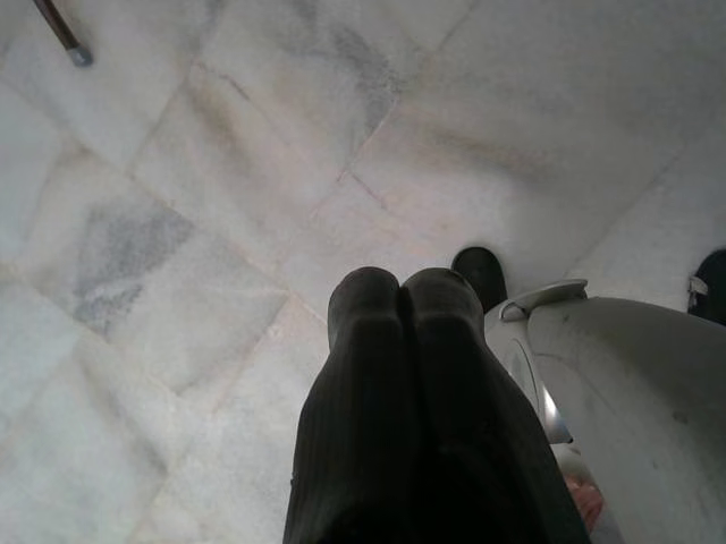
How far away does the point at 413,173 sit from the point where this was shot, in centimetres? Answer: 61.8
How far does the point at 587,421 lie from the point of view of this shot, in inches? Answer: 7.4
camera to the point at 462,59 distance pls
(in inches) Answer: 23.5
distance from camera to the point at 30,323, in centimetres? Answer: 74.3
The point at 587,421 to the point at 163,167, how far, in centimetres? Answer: 65.4
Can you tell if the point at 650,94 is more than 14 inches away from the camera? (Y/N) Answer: Y
